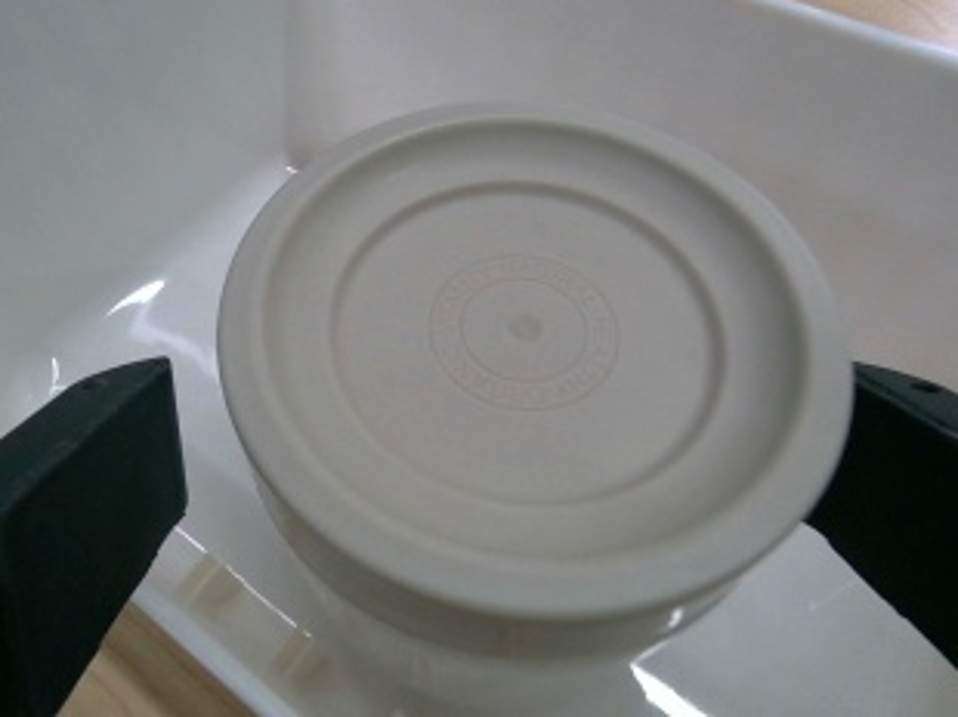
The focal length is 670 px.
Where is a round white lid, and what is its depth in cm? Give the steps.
Pixel: (536, 366)
Endpoints: (220, 361), (848, 361)
Size in the image = 848 - 220 = 628 px
Actual size ≈ 7.5 cm
Depth = focal length · actual size / size in the image = 670 · 7.5 / 628 = 8.0 cm
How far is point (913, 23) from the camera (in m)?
0.29
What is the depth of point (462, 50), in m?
0.17
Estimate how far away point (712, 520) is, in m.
0.07
